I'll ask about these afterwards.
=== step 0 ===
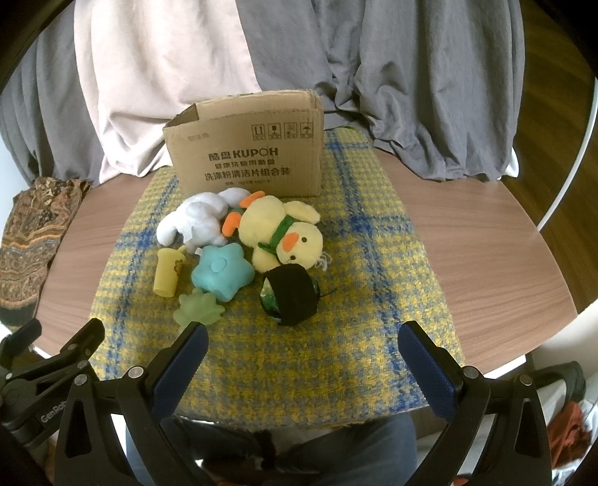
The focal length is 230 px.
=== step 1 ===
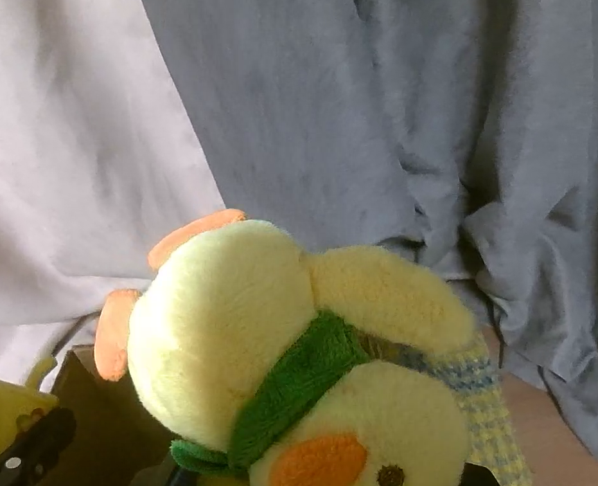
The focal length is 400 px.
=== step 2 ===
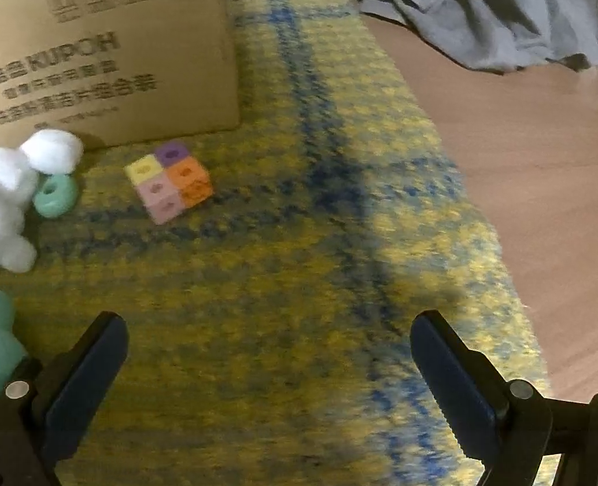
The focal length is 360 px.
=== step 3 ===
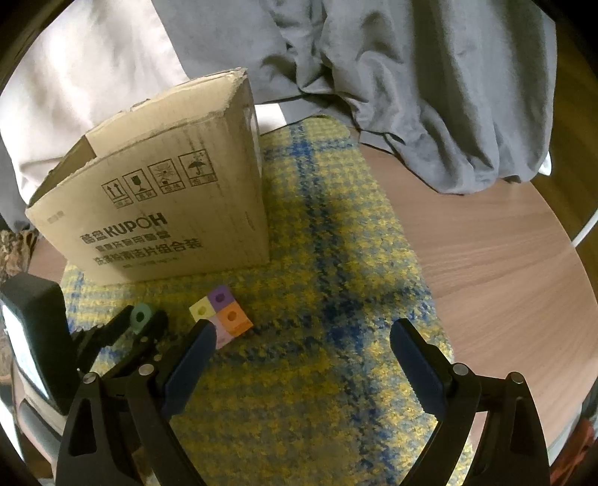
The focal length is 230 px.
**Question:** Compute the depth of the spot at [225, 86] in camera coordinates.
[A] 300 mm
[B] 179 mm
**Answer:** [B] 179 mm

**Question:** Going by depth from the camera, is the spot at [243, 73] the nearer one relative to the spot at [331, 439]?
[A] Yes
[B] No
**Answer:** [B] No

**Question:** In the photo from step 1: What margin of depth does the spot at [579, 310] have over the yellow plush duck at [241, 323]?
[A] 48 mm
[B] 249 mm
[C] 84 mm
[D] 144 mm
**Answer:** [B] 249 mm

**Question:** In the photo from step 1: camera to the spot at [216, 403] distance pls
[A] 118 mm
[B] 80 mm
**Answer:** [B] 80 mm

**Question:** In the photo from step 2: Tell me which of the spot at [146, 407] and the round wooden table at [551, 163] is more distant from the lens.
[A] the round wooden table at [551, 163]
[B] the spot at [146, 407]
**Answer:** [A] the round wooden table at [551, 163]

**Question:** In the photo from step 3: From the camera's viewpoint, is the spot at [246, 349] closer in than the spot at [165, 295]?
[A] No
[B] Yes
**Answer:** [B] Yes

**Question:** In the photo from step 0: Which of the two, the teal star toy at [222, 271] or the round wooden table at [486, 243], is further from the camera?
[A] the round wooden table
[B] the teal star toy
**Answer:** [A] the round wooden table

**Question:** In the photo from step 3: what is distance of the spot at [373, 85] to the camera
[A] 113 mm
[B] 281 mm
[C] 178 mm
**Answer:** [B] 281 mm

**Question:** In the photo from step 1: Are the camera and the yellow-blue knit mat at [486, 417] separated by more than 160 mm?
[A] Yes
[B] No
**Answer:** [A] Yes

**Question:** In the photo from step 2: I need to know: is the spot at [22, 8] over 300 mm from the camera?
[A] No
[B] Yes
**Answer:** [A] No

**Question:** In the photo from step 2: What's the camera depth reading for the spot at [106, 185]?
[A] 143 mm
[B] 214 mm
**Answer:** [B] 214 mm

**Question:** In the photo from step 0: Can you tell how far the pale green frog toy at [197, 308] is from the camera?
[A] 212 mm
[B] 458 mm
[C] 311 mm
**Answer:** [A] 212 mm

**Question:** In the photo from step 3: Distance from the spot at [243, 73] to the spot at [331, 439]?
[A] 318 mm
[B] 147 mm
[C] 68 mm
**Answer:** [A] 318 mm

